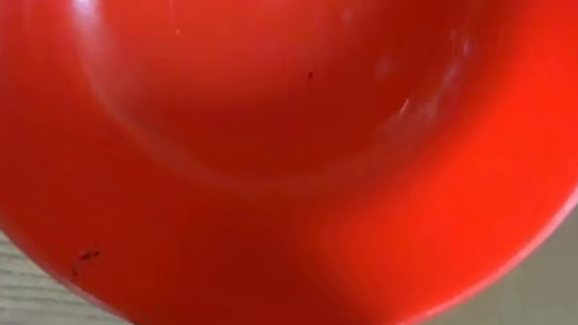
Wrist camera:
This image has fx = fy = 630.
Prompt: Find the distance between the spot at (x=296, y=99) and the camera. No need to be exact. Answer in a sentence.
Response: In camera coordinates, the spot at (x=296, y=99) has a depth of 9 centimeters.

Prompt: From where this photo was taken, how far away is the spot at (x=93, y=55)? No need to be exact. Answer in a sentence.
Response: From the lens, the spot at (x=93, y=55) is about 9 centimeters away.

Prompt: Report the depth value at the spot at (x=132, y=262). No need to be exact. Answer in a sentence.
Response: The range from the camera to the spot at (x=132, y=262) is 8 centimeters.

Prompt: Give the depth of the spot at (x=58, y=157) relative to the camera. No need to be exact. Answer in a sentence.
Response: The camera sees the spot at (x=58, y=157) at a depth of 8 centimeters.

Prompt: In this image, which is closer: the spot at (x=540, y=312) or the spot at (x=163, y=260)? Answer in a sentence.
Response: Between the spot at (x=540, y=312) and the spot at (x=163, y=260), the one more in the foreground is the spot at (x=163, y=260).

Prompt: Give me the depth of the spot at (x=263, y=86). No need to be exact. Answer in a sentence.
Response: From the lens, the spot at (x=263, y=86) is about 9 centimeters away.

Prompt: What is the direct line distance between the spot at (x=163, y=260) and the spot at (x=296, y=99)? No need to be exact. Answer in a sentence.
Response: The Euclidean distance from the spot at (x=163, y=260) to the spot at (x=296, y=99) measures 3 centimeters.

